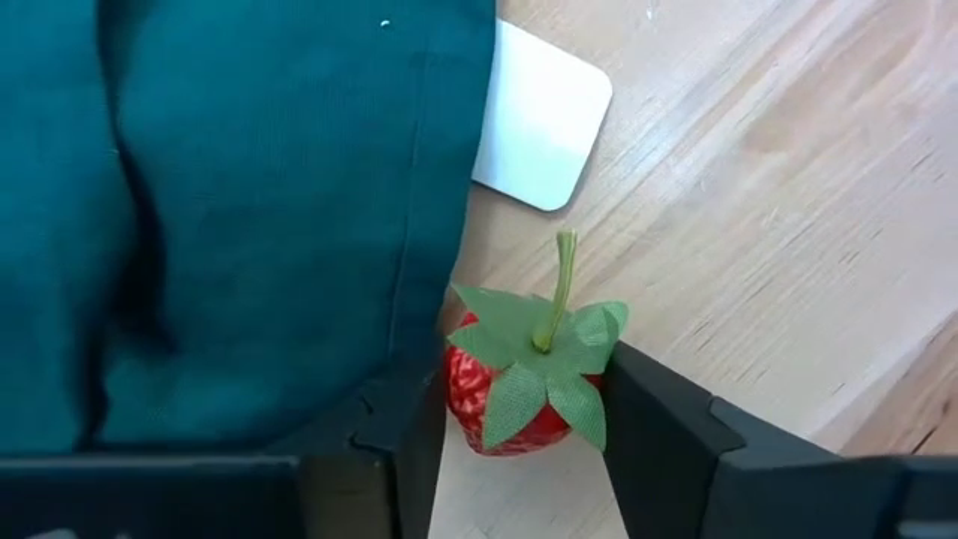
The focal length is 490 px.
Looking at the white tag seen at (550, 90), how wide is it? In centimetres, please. 2.8cm
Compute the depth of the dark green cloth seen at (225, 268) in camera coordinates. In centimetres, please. Around 10.3cm.
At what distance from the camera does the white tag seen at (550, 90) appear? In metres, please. Depth: 0.115m.
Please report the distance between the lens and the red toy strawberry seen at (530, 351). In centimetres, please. Close to 9.6cm.
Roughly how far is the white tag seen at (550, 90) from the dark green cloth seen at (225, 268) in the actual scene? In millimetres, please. About 84mm.
